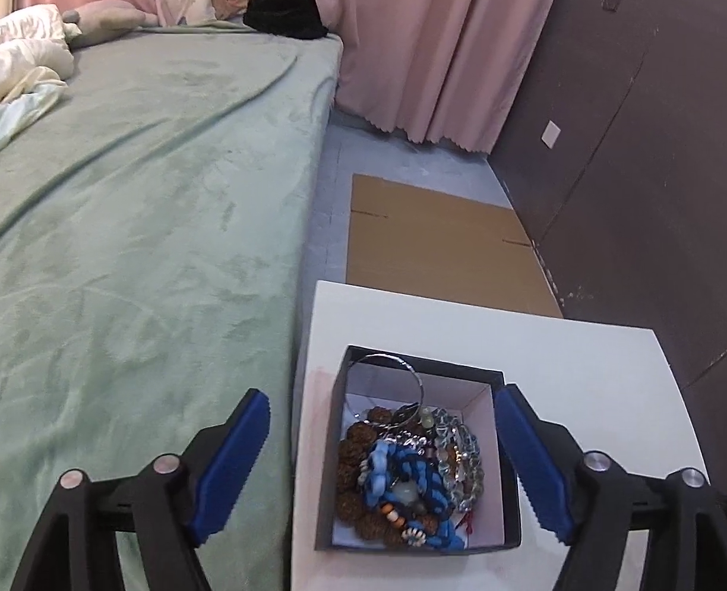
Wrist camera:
Is the green blanket near (116, 242) more in the foreground than the spot at (511, 179)? Answer: Yes
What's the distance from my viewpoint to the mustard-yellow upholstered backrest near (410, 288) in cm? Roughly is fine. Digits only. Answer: No mustard-yellow upholstered backrest visible
At which pixel can you see the white table, and how far away, in cm? Answer: (591, 379), 31 cm
Locate a dark wall panel and estimate the distance from the camera (cm). Answer: (680, 183), 60 cm
